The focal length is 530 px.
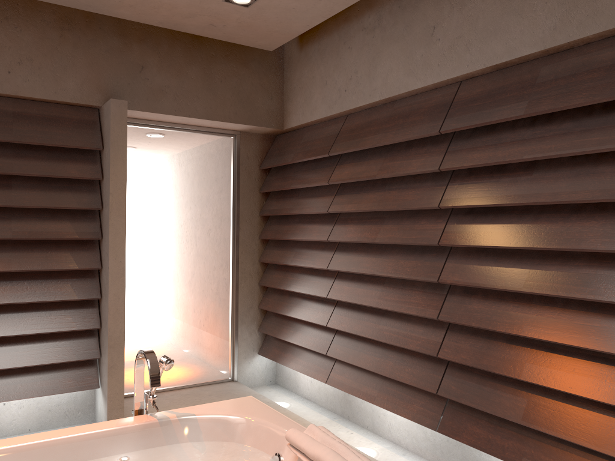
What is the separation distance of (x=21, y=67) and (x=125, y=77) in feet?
2.00

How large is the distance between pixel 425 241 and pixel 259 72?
6.73ft

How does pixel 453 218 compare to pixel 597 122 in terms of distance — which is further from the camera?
pixel 453 218

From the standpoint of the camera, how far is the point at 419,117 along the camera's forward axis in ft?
9.54

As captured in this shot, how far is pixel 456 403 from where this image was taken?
8.81ft

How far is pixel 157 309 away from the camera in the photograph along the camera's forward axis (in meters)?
3.93

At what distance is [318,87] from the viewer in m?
3.78

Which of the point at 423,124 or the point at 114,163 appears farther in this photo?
the point at 114,163

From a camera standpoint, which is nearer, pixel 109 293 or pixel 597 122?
pixel 597 122

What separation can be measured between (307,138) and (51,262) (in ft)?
6.27

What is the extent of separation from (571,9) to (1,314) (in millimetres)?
3349

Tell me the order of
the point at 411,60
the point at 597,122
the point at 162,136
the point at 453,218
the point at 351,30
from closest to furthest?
the point at 597,122, the point at 453,218, the point at 411,60, the point at 351,30, the point at 162,136

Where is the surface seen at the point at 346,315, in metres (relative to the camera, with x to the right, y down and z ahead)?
(0.25, 0.55, 3.42)

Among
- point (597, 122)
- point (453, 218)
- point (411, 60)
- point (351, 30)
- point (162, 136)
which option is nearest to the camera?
point (597, 122)

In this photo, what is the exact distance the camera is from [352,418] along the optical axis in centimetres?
357

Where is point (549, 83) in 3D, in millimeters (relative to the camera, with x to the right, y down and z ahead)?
(1030, -624, 2264)

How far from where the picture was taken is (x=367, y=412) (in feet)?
11.3

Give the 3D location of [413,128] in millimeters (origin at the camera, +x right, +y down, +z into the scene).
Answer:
(576, -553, 2892)

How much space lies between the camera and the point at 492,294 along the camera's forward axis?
99.1 inches

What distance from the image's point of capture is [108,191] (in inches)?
129

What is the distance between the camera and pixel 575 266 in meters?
2.16

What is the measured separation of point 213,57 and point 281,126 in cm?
72

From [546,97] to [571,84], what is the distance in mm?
104
